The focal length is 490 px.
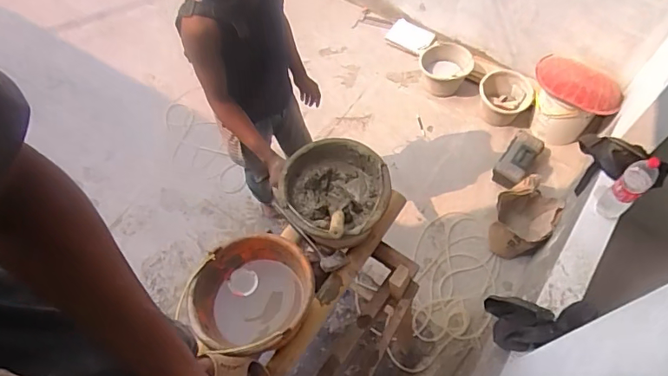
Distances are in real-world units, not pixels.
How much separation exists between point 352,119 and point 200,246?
99.0 cm

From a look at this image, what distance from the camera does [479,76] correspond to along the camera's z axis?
252.7cm

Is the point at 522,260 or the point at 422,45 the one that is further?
the point at 422,45

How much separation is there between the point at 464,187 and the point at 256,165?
43.57 inches

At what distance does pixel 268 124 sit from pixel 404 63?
125.2 cm

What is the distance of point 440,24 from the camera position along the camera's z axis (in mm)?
2604

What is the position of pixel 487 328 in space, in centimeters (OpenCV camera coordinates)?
(65.2, 59.7, 206.4)

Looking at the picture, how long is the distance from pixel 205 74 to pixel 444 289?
142.9 cm

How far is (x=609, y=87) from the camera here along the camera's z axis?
216.4cm

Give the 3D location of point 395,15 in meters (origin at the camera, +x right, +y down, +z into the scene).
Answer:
(0.341, -0.966, 2.721)

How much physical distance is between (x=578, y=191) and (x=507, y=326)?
2.583ft

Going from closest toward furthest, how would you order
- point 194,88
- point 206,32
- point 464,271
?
point 206,32
point 464,271
point 194,88

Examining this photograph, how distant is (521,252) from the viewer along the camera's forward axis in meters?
2.184

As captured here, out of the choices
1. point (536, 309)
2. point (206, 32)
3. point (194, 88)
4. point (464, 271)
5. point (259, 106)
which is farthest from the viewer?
point (194, 88)

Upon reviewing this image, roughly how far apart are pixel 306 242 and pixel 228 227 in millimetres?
1085

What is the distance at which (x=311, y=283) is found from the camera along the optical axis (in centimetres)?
108.5

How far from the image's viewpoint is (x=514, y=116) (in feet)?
8.197

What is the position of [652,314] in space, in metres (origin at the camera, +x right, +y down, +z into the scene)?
(0.497, 0.198, 0.761)

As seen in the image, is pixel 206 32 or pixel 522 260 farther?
pixel 522 260

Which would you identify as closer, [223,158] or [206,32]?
[206,32]

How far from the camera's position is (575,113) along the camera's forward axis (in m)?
2.273

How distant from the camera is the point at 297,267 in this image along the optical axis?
113.9 centimetres

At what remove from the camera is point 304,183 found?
4.101 ft
